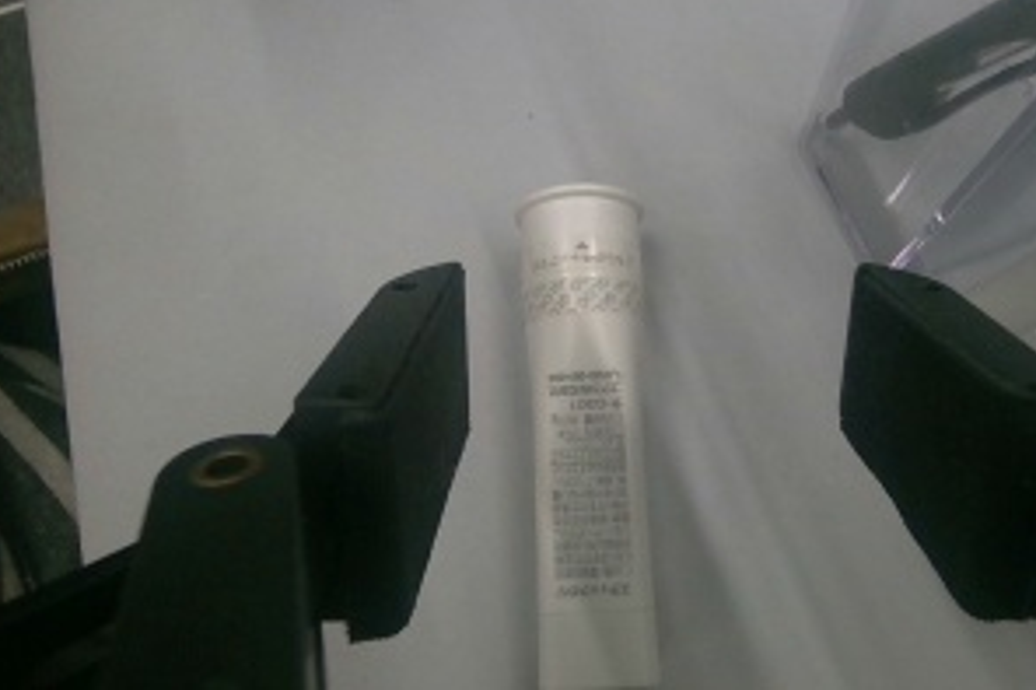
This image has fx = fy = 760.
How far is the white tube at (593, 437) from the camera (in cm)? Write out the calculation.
Real size: about 1.8 cm
Endpoints: (538, 440), (639, 435)
Apparent size = sqrt((639 - 538)^2 + (440 - 435)^2) = 101 px
Distance from the camera = focal length * real size / apparent size = 760 * 1.8 / 101 = 13.5 cm
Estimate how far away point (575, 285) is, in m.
0.141
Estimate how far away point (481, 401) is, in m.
0.159
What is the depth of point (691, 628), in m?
0.142
